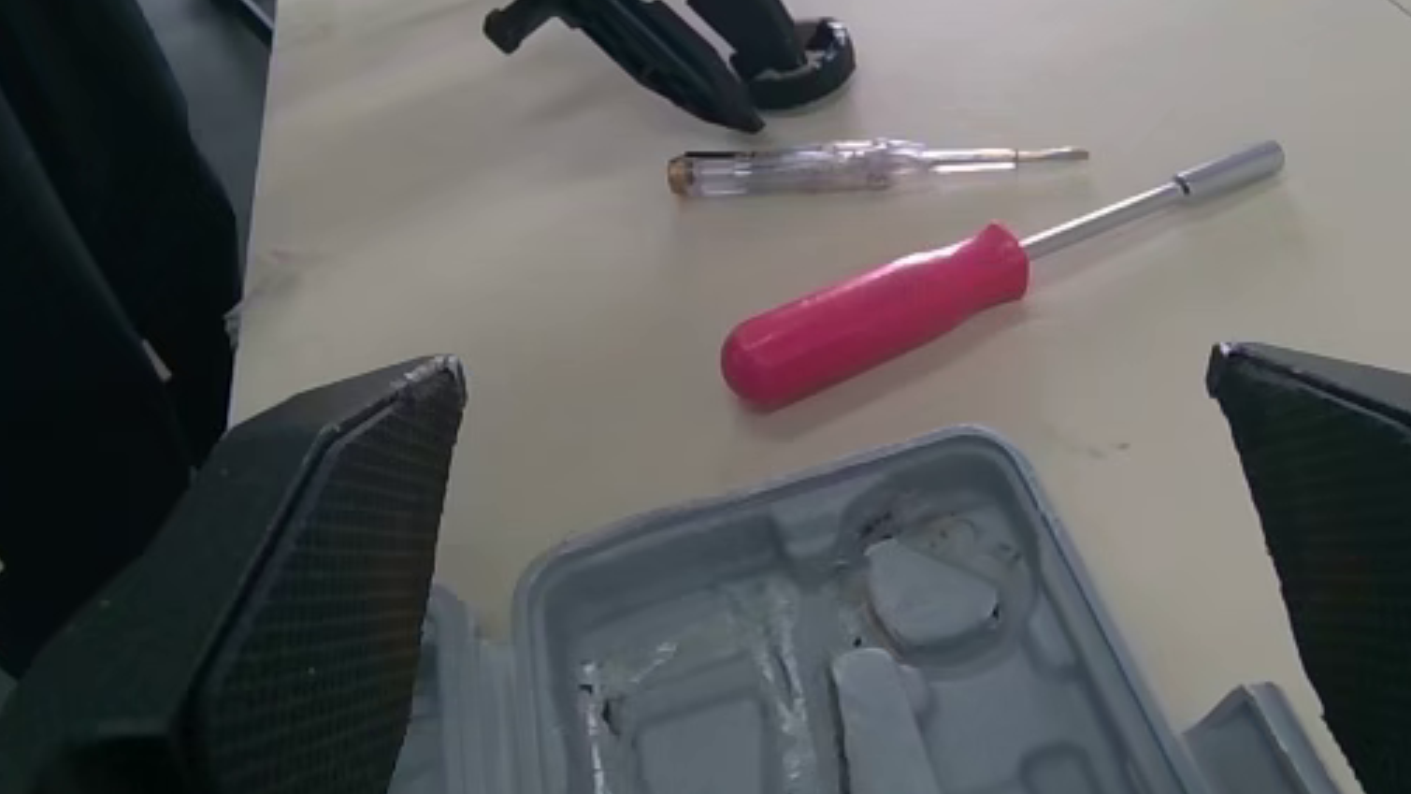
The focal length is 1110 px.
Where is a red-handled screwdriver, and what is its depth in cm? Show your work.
Position in the image: (854, 326)
Edge pixels: (987, 225), (1017, 298)
Size in the image = sqrt((1017 - 987)^2 + (298 - 225)^2) = 79 px
Real size ≈ 2.3 cm
Distance from the camera = focal length * real size / size in the image = 1110 * 2.3 / 79 = 32.3 cm
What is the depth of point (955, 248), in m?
0.321
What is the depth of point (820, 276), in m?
0.349
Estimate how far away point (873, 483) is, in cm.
26.8
